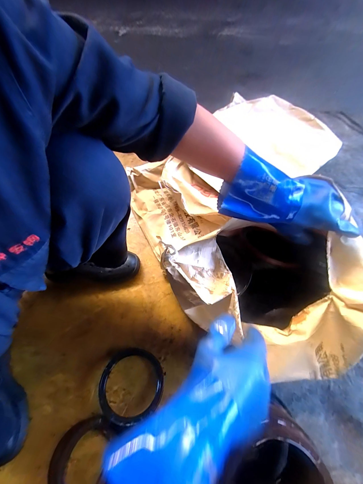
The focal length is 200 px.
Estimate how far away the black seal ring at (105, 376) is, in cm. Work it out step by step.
Endpoints: (128, 347), (128, 427)
Real size ~ 18.9 cm
Size in pixels = 427 - 347 = 80 px
Depth = focal length * real size / size in pixels = 200 * 18.9 / 80 = 47.2 cm
